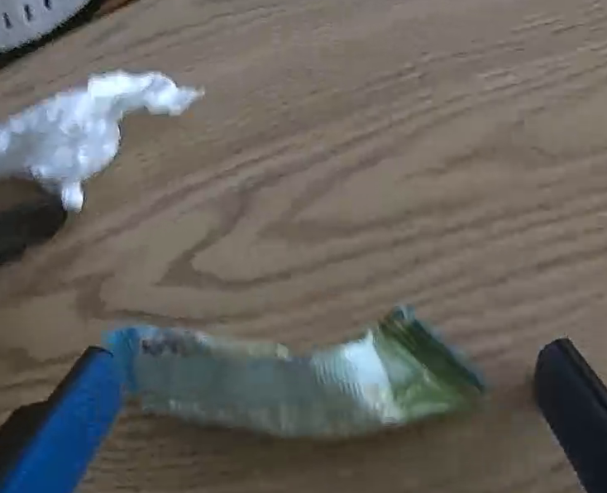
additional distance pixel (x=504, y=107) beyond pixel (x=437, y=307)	3.0 centimeters.
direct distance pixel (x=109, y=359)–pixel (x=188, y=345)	2.1 centimeters.
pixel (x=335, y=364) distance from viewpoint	11.8 centimeters.
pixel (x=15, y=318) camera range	17.2 centimeters.
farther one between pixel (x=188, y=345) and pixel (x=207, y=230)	Pixel (x=207, y=230).
